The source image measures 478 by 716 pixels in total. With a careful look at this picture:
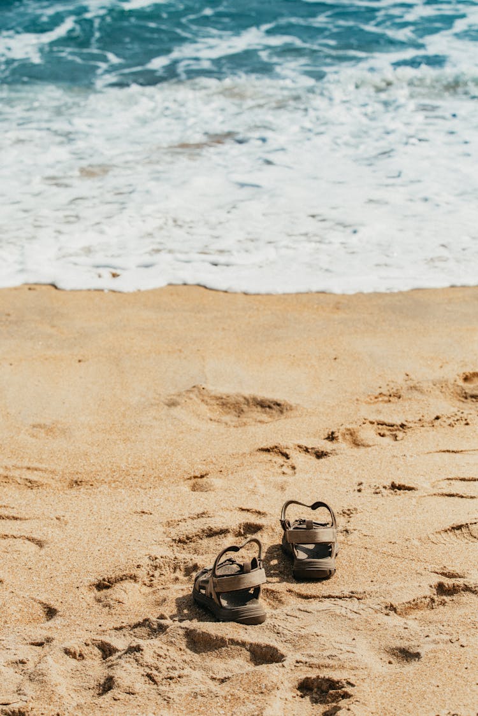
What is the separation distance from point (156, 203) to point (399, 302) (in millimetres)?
2610

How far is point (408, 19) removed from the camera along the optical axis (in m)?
12.6

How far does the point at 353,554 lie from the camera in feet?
7.61

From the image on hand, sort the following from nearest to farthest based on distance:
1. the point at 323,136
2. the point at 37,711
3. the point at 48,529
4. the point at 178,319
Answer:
the point at 37,711 → the point at 48,529 → the point at 178,319 → the point at 323,136

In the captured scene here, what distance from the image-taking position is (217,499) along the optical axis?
2.65 metres

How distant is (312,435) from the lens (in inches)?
122

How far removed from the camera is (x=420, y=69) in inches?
391

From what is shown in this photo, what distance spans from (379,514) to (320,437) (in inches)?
24.6

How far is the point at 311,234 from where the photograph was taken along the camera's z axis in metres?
5.37

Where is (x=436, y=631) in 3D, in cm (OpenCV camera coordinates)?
(58, 81, 193)

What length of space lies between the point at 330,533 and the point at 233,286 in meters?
2.64

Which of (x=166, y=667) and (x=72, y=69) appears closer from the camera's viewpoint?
(x=166, y=667)

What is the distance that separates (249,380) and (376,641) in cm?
182

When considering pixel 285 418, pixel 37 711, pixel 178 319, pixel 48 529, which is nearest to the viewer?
pixel 37 711

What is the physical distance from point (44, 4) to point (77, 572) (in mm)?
14894

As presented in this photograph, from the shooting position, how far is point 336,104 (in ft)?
28.3

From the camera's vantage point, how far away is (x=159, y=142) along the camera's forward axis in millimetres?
7500

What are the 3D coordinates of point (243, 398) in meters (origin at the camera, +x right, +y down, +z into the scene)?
(0.02, 0.21, 3.39)

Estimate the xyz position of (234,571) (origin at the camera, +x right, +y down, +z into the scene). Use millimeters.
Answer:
(-14, 707, 2156)

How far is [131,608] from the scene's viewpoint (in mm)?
2133

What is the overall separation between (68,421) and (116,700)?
1.71m

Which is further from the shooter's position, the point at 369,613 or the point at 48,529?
the point at 48,529

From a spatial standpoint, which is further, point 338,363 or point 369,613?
point 338,363
